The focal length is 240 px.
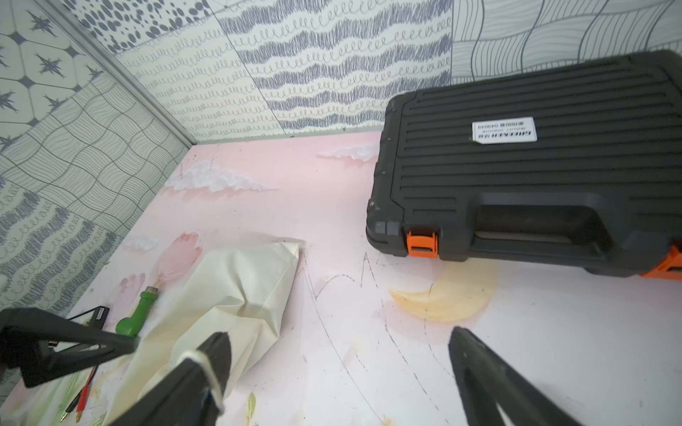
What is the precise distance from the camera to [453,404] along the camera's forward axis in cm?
25.1

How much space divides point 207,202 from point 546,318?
0.656 metres

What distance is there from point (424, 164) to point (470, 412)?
0.285m

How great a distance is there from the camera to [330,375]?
304 millimetres

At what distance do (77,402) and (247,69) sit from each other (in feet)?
2.140

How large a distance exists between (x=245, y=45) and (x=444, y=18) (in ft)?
1.222

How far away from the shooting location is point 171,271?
1.651 feet

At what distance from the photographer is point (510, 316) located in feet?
0.900

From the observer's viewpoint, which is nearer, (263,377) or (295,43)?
(263,377)

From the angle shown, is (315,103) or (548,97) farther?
(315,103)

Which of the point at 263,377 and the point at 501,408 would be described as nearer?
the point at 501,408

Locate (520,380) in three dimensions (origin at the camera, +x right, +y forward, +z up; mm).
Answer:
(52, 67, -46)

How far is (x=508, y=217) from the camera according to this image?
283 mm

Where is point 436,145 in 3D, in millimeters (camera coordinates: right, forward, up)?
(141, 340, 84)

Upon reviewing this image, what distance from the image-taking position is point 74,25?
1.830 ft

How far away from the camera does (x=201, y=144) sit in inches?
31.66

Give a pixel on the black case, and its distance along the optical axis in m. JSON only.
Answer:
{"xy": [517, 177], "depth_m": 0.276}

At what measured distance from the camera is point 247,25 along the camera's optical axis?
45.0 cm
